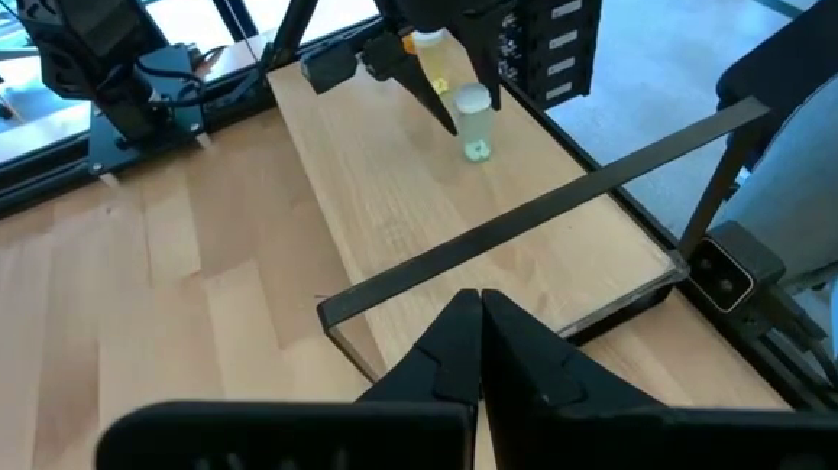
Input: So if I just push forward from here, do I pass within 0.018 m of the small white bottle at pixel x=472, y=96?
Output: No
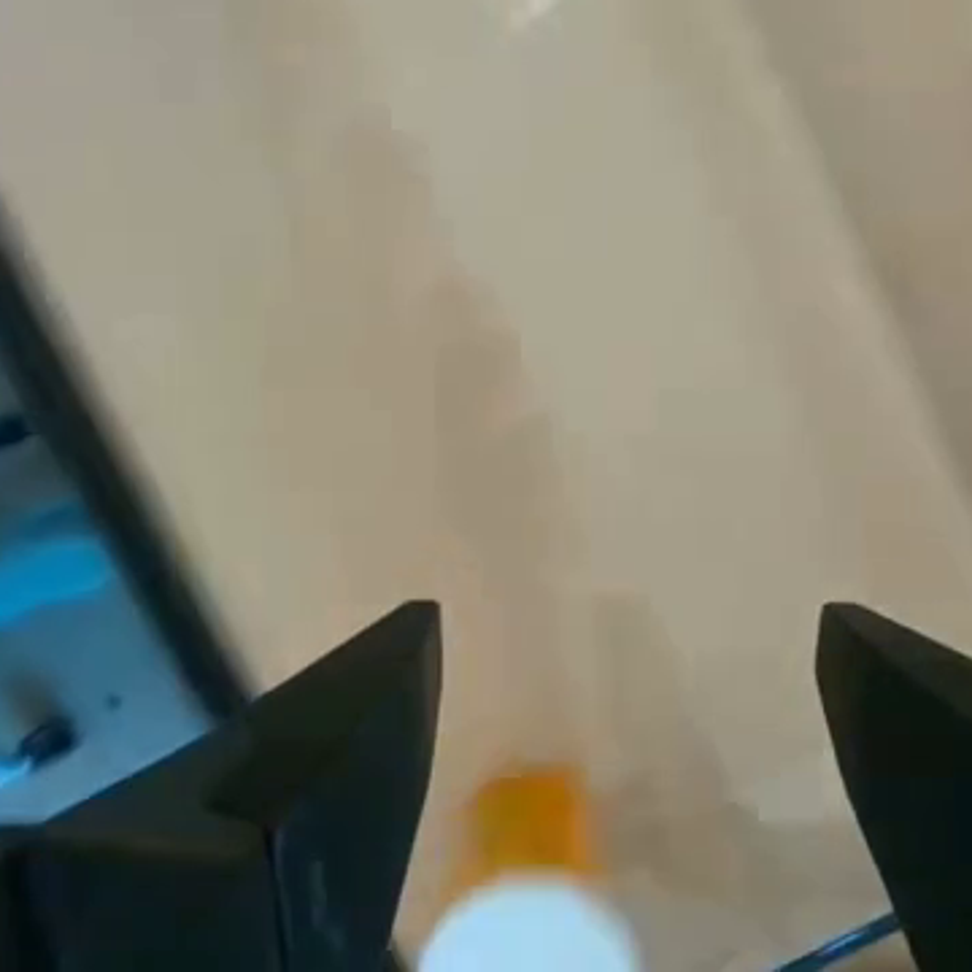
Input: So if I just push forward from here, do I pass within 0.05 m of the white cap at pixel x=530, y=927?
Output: No
